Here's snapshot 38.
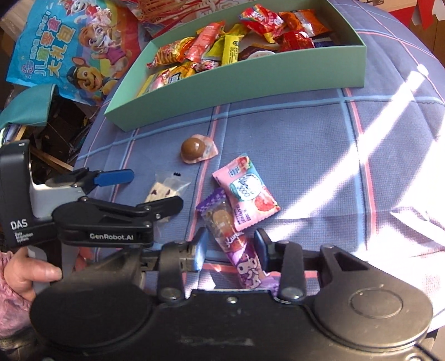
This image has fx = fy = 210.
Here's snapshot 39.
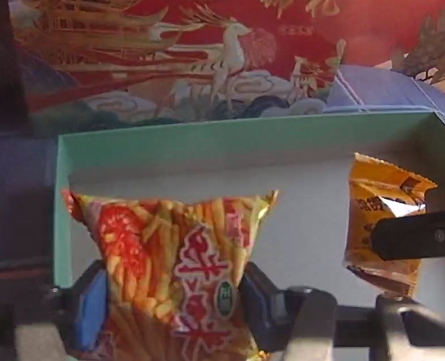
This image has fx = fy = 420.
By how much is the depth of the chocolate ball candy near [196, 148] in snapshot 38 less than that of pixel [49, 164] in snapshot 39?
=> 5.7 inches.
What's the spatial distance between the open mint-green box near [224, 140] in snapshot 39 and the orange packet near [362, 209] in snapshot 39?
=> 7.8 inches.
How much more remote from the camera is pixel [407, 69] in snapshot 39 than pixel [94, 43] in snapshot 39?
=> 11.1 inches.
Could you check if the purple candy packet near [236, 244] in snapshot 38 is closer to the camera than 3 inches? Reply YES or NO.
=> NO.
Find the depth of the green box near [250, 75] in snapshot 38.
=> 8.1 inches.
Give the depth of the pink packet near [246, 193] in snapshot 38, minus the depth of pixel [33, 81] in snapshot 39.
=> -6.6 inches.
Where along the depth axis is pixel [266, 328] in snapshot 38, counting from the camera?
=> 1.7 inches.
